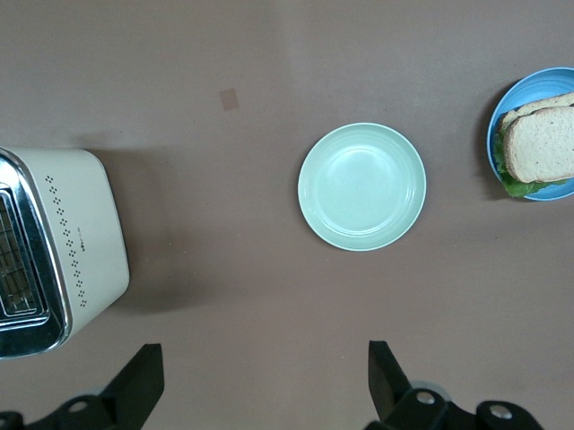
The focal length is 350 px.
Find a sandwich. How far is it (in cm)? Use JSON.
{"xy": [543, 143], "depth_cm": 48.6}
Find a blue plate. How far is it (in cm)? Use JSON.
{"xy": [494, 134], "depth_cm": 53.4}
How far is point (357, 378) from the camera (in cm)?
61.8
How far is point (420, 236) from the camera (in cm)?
57.3
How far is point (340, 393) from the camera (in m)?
0.623
